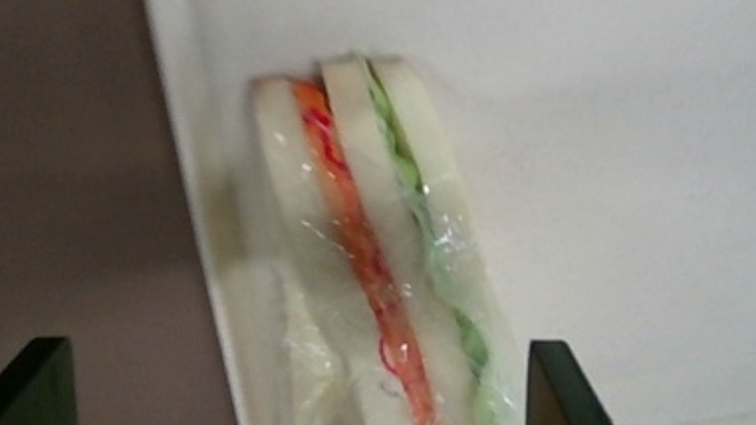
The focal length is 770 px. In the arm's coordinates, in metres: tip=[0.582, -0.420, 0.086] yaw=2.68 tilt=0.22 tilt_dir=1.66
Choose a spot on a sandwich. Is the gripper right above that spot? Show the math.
Sandwich: pixel (389, 314)
Where the gripper would land: (298, 244)
Error right in the picture ≈ 0.023 m
Error up in the picture ≈ -0.015 m
Picture right, in the arm's axes = (cos(yaw), sin(yaw)) = (cos(2.68), sin(2.68)) = (-0.895, 0.445)
Picture up, in the arm's axes = (-sin(yaw), cos(yaw)) = (-0.445, -0.895)
Move = error right × picture right + error up × picture up = 0.023 × (-0.895, 0.445) + (-0.015) × (-0.445, -0.895) = (-0.014, 0.024) m
New position = tip + move = (0.582, -0.420) + (-0.014, 0.024) = (0.568, -0.396) m
Distance to move = √((-0.014)² + 0.024²) = 0.028 m
Lined up (within 0.02 m)? 0.028 ≥ 0.02, so no
